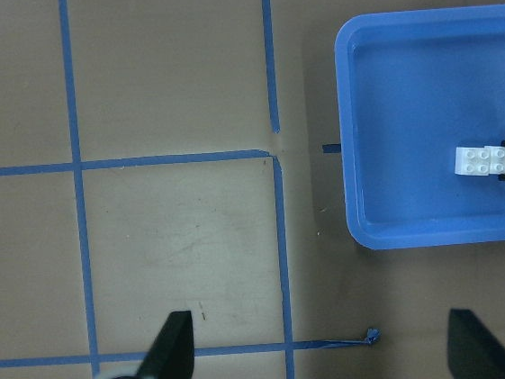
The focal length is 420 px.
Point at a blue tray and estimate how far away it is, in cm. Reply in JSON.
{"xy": [435, 81], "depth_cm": 49.7}
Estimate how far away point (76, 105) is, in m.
0.502
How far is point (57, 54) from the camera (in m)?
0.499
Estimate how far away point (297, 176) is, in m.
0.505
